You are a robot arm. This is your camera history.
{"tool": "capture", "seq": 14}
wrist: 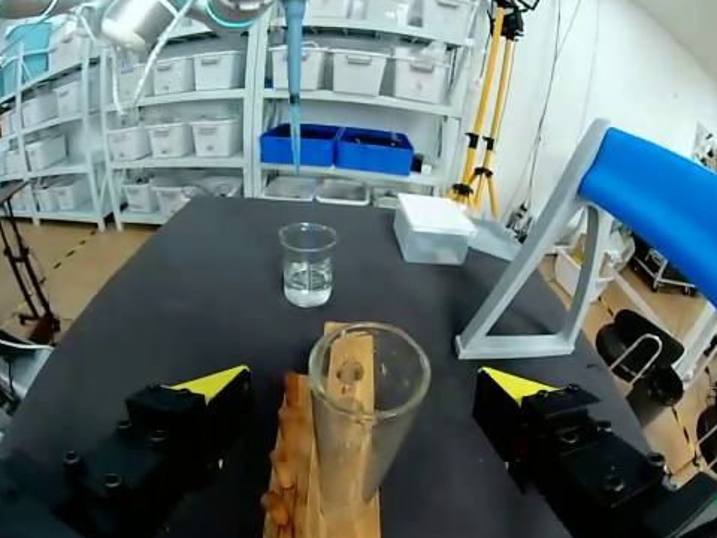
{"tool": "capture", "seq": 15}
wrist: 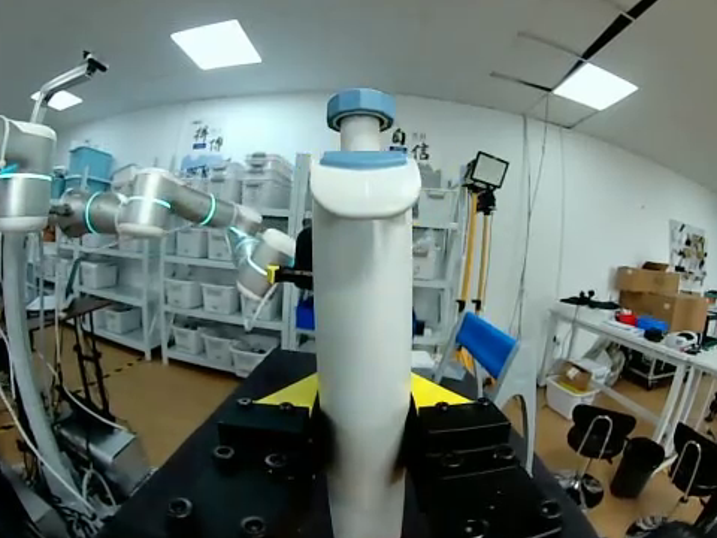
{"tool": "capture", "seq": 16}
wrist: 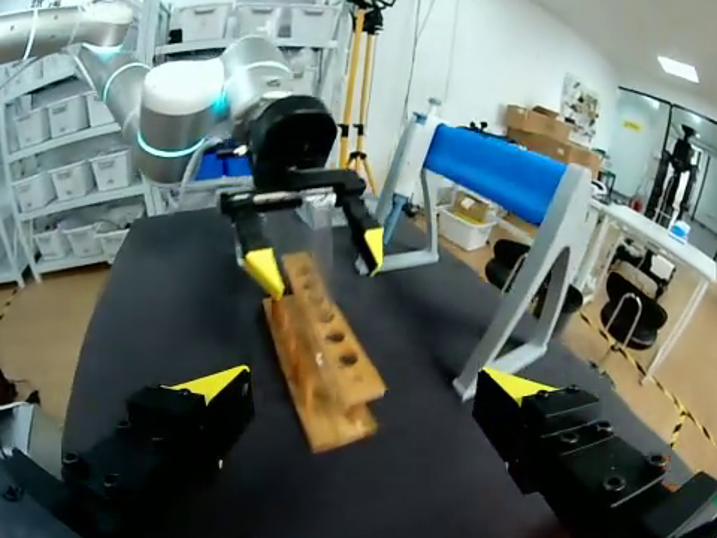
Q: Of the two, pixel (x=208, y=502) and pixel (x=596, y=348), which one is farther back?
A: Pixel (x=596, y=348) is the farther one.
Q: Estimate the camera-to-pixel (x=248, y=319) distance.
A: Depth: 1.4 ft.
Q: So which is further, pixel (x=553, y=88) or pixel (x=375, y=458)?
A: Pixel (x=553, y=88) is farther.
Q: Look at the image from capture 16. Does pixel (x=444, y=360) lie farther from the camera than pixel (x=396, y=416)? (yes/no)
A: yes
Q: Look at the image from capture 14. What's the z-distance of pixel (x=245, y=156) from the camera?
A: The depth is 5.5 ft.
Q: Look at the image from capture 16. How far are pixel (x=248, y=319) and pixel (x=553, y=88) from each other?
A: Close to 14.4 ft.
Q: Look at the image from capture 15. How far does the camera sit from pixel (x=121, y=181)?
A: 7.7 ft.
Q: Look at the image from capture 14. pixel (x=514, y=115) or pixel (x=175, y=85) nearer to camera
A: Pixel (x=175, y=85) is nearer.
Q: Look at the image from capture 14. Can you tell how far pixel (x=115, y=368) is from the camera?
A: It's 0.8 ft away.
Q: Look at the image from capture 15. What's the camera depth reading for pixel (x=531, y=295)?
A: Maybe 8.9 ft.
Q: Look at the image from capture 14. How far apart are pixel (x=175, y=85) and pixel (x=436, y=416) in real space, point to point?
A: Around 6.9 ft.
